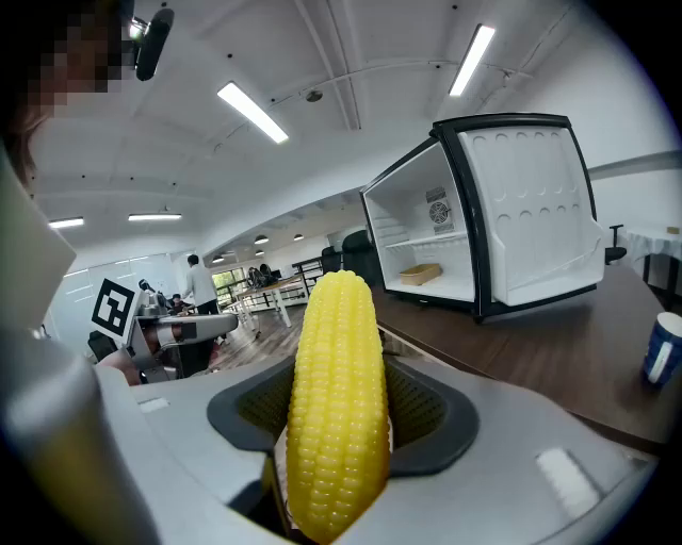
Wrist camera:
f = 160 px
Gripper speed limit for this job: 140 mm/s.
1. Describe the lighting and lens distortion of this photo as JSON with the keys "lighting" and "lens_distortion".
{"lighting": "bright indoor ceiling lights", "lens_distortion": "strong fisheye"}
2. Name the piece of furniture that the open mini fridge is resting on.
A brown table
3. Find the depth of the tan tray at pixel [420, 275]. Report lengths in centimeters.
57.2 centimeters
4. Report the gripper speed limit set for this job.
The gripper speed limit for this job is 140 mm/s.
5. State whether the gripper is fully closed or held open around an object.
Held open around an object
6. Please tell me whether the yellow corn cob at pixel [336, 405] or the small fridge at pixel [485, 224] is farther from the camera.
the small fridge
